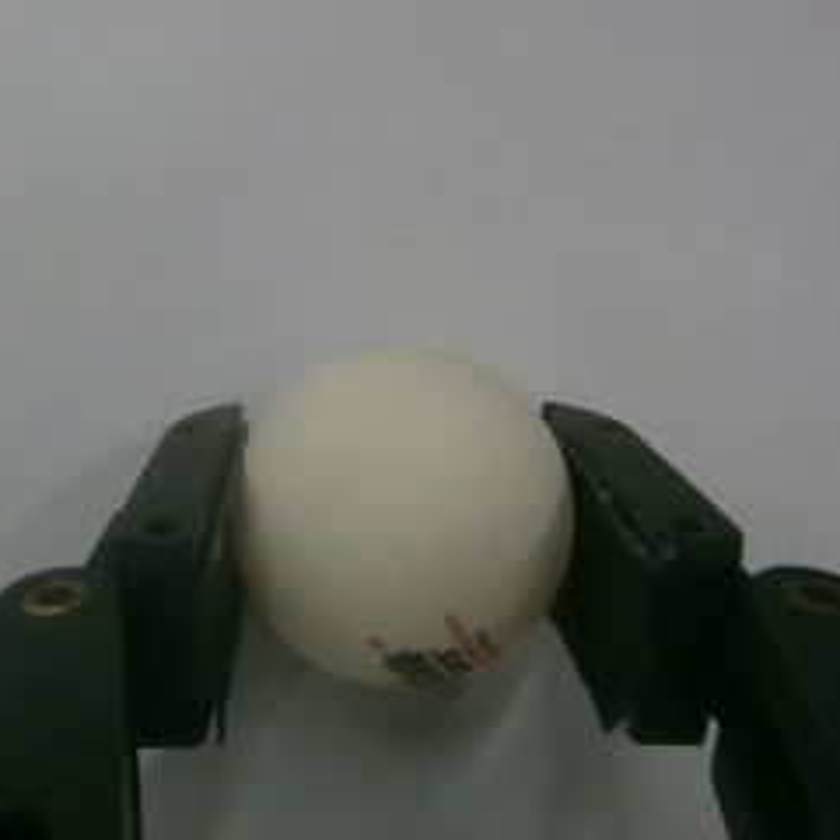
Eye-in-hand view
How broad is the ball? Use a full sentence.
The span of the ball from edge to edge is 32 mm.
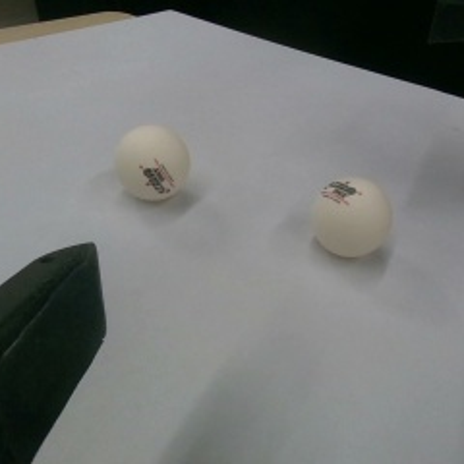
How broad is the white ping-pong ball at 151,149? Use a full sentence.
The span of the white ping-pong ball at 151,149 from edge to edge is 36 mm.
